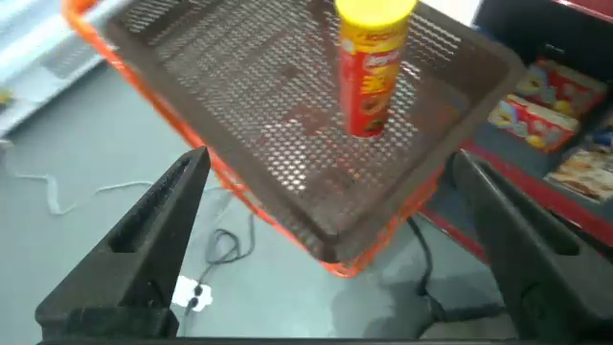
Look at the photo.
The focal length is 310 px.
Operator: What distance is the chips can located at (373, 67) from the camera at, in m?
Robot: 0.297
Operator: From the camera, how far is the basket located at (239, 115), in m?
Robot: 0.477
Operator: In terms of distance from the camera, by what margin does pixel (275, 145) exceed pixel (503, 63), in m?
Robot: 0.084
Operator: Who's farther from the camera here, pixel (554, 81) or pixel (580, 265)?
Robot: pixel (554, 81)
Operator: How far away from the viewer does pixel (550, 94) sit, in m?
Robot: 0.608
